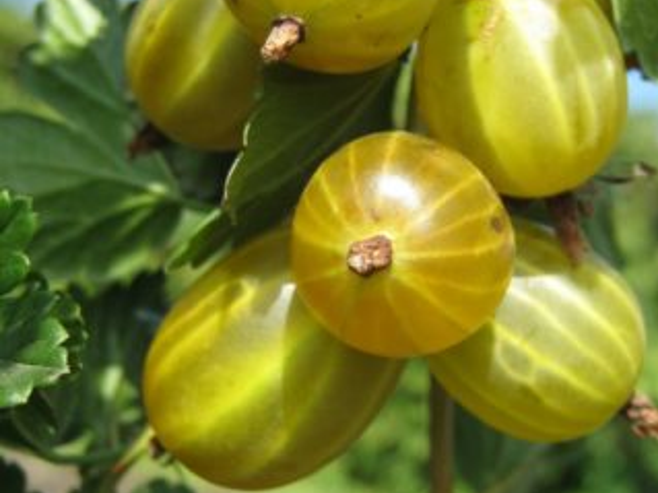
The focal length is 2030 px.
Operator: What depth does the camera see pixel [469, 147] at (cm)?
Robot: approximately 17.3 centimetres
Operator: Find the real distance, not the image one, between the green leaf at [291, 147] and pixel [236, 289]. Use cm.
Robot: approximately 1.3 centimetres
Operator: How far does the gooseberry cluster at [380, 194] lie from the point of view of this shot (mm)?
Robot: approximately 162 millimetres
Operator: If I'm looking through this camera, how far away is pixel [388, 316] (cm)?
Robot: approximately 16.2 centimetres
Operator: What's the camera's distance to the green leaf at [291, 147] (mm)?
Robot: approximately 173 millimetres
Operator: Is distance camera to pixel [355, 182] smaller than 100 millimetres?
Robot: no
